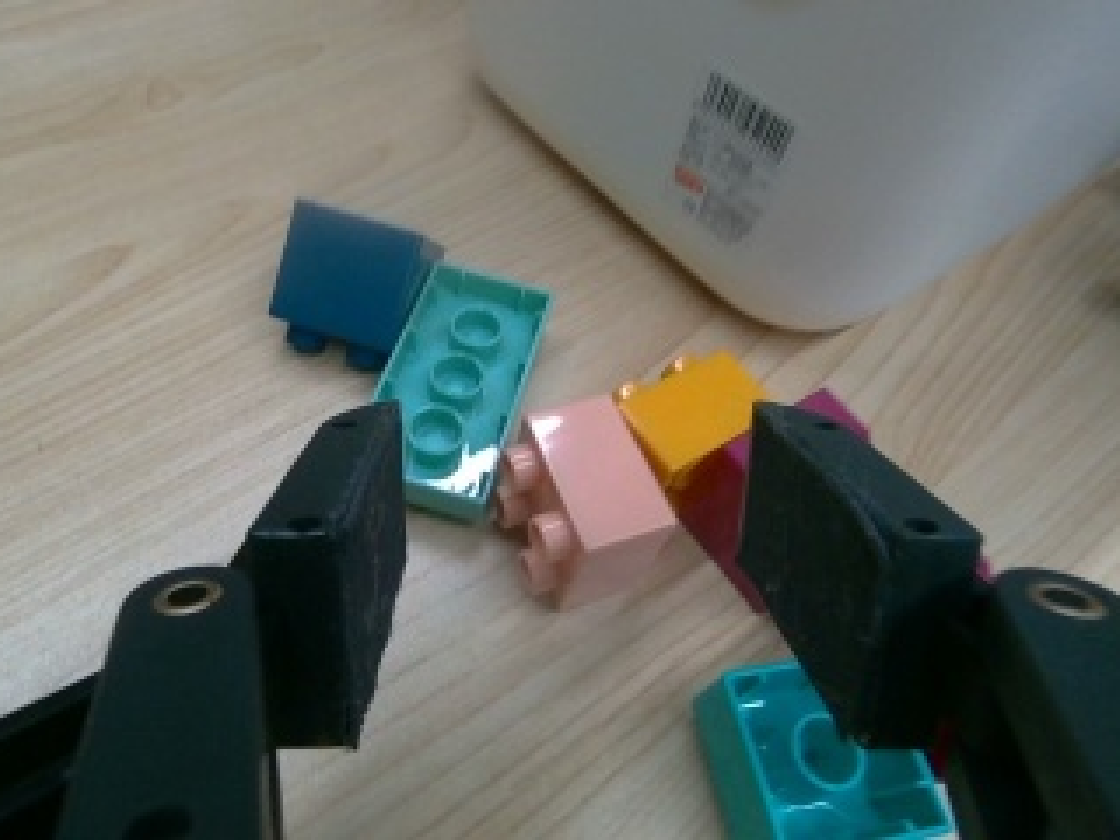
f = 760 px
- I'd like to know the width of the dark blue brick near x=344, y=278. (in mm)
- 31 mm.
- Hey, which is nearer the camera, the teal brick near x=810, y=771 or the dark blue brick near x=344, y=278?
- The teal brick.
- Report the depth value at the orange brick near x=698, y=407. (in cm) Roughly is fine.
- 16 cm.
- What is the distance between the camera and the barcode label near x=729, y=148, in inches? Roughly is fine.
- 7 in.
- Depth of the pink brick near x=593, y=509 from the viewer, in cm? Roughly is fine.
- 14 cm.
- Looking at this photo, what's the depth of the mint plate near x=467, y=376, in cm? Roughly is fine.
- 18 cm.
